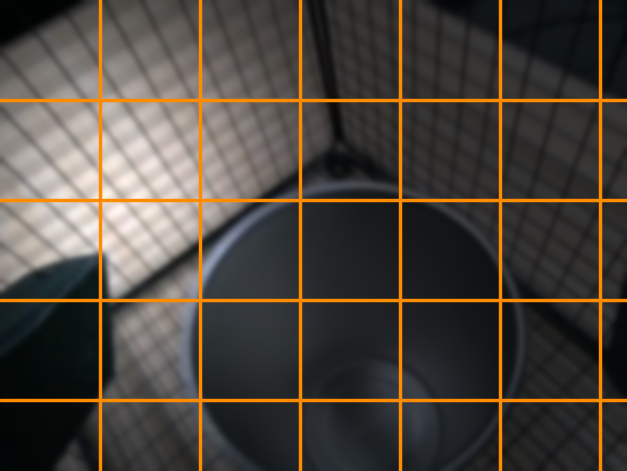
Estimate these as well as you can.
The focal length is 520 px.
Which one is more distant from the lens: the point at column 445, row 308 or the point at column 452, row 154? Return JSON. {"estimate": "point at column 452, row 154"}
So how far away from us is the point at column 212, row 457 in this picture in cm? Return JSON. {"estimate_cm": 23.5}
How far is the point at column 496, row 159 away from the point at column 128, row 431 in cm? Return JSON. {"estimate_cm": 24.2}
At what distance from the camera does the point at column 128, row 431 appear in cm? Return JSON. {"estimate_cm": 24.7}
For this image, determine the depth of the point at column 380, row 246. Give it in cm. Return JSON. {"estimate_cm": 17.5}
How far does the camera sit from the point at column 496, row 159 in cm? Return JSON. {"estimate_cm": 30.0}
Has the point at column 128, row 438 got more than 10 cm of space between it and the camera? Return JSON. {"estimate": true}
